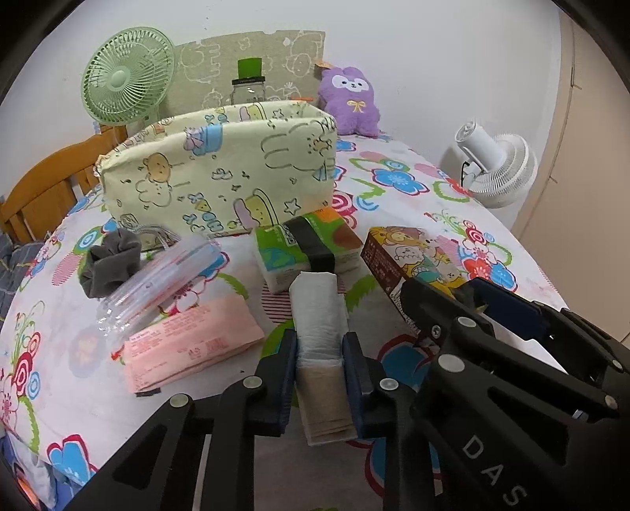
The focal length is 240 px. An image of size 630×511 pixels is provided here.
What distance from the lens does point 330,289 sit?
0.13m

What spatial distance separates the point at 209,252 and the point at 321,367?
0.12 meters

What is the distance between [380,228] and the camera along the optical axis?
0.467 feet

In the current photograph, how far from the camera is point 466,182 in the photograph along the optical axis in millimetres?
606

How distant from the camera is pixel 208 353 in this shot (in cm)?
11.8

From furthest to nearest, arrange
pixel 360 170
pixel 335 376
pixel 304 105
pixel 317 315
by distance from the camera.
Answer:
pixel 360 170 > pixel 304 105 > pixel 317 315 > pixel 335 376

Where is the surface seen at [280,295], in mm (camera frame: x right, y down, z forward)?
(-25, 14, 160)

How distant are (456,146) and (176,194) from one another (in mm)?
885

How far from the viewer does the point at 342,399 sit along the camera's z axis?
9.5 centimetres

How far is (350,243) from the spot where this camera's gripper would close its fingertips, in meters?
0.07

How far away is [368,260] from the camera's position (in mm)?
146

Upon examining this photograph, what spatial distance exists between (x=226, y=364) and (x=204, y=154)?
138 millimetres

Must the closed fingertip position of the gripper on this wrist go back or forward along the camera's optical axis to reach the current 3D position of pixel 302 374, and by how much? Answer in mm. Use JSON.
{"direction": "back", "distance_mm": 32}

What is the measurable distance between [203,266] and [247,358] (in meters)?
0.07

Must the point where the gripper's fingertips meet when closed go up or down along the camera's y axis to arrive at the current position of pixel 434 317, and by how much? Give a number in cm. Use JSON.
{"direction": "up", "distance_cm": 1.8}

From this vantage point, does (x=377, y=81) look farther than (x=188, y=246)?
Yes

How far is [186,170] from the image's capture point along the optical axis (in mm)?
144

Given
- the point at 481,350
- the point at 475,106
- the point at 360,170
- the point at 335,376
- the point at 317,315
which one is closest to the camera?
the point at 481,350

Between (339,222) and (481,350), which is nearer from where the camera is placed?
(481,350)

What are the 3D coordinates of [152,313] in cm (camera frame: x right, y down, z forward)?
(-11.7, 2.8, 14.2)

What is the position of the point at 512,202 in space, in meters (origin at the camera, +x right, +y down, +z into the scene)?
(0.564, -0.211, 0.510)

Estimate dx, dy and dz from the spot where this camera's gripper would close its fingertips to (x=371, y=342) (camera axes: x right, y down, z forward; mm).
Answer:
(32, 6, 7)

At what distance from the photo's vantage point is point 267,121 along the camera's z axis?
0.448ft

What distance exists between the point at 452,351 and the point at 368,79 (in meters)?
0.71

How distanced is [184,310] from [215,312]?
30 millimetres

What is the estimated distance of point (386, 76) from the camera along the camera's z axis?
484 millimetres

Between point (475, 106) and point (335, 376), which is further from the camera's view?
point (475, 106)
